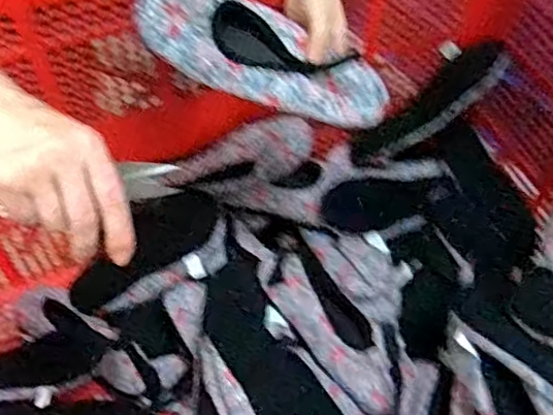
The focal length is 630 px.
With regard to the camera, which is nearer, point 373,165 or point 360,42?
point 360,42

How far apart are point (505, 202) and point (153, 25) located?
66.9cm

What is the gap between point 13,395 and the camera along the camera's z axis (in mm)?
858

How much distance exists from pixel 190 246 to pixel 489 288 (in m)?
0.413

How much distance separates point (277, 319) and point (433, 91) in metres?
0.443

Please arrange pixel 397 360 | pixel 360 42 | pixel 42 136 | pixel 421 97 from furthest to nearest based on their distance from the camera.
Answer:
pixel 421 97
pixel 360 42
pixel 397 360
pixel 42 136

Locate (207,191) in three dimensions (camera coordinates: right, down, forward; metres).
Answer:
(-0.099, -0.023, 0.903)

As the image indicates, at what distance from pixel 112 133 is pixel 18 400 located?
1.267 ft

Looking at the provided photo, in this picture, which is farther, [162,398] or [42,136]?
[162,398]

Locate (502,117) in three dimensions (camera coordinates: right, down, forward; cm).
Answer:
(36.0, -14.4, 102.2)

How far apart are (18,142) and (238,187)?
54.3 cm

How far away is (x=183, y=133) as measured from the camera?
926 mm

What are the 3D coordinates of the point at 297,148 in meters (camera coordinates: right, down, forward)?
(0.030, -0.085, 0.910)

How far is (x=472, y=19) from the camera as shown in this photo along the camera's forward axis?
95.5 cm

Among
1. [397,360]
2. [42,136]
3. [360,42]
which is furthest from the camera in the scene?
[360,42]

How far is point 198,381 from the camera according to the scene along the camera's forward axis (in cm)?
81.4

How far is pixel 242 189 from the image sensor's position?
919mm

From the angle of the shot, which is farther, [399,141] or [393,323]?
[399,141]

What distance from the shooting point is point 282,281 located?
2.898 feet

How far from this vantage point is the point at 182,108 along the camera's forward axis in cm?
89.2

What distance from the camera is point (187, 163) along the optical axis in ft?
2.941

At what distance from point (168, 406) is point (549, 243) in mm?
573

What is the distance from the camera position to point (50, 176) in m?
0.385
